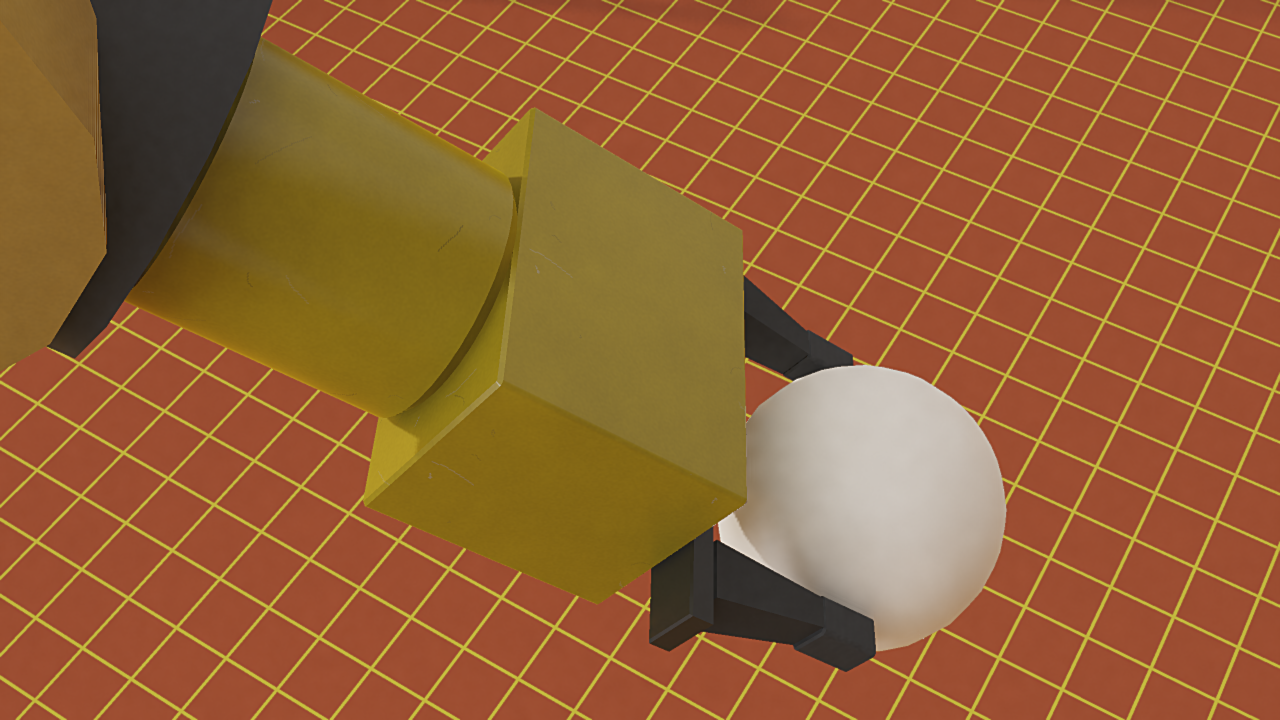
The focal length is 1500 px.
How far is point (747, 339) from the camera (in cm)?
35.9
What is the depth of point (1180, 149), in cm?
71.6
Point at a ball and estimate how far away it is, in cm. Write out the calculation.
Location: (872, 498)
Endpoints: (806, 588), (943, 393)
Apparent size = √((943 − 806)² + (588 − 393)²) = 238 px
True size ≈ 5.5 cm
Depth = focal length × true size ÷ apparent size = 1500 × 5.5 ÷ 238 = 34.7 cm
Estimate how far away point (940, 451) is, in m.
0.325
